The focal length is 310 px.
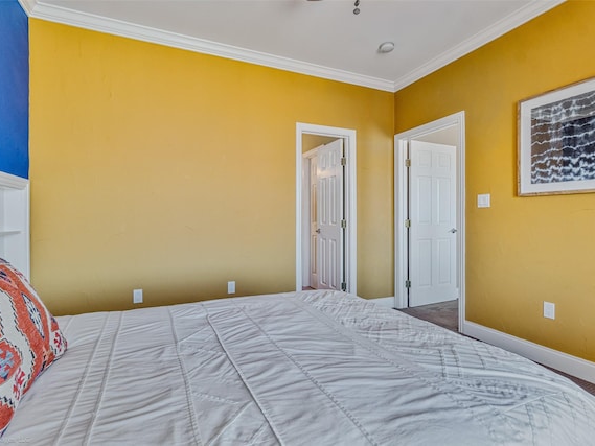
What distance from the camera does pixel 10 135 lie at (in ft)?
6.90

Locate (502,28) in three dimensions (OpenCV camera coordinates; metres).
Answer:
(1.67, -1.59, 2.58)

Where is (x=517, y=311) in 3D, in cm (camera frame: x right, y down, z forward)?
(177, 72, 254)

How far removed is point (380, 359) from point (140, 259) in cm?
233

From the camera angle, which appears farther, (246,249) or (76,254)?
(246,249)

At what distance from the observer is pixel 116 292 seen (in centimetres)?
261

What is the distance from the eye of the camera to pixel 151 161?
2713 mm

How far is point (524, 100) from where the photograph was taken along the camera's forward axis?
96.2 inches

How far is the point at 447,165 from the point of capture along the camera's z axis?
4.14m

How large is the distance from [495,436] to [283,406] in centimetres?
46

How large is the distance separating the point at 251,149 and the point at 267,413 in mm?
2648

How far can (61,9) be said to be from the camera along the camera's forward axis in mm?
2396

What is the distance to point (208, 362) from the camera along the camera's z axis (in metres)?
1.00

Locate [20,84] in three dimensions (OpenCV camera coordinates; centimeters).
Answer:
(-200, -100, 224)

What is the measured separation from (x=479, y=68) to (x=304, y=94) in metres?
1.62

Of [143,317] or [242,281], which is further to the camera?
[242,281]

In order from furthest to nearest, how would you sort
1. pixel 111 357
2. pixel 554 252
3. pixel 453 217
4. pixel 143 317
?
pixel 453 217
pixel 554 252
pixel 143 317
pixel 111 357

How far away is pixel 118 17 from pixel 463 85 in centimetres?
304

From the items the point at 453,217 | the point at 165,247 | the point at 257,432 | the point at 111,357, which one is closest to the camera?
the point at 257,432

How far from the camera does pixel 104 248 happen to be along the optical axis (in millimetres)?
2578

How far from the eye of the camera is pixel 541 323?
2380 mm

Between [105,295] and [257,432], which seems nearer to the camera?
[257,432]

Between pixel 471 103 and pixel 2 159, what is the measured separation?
3652 mm
